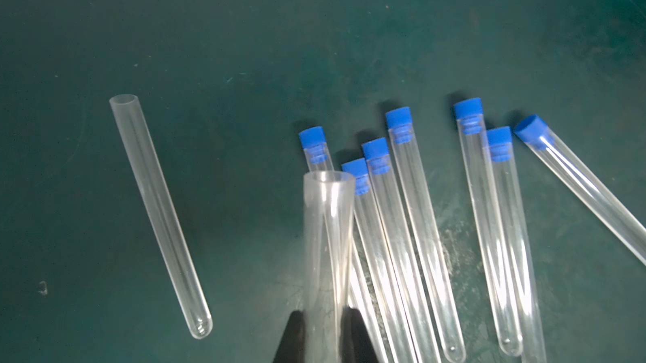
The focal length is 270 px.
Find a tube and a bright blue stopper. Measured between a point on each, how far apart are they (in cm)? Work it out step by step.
Tube: at (125, 105), depth ≈ 17.0 cm
Bright blue stopper: at (533, 129), depth ≈ 17.2 cm
Gap across the image ≈ 25.8 cm
Depth gap = 17.2 − 17.0 = 0.2 cm
Distance = √(gap across the image² + depth gap²) = √(25.8² + 0.2²) = 25.8 cm
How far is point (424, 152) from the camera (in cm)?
17.7
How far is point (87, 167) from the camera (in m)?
0.170
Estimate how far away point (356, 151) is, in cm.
17.6
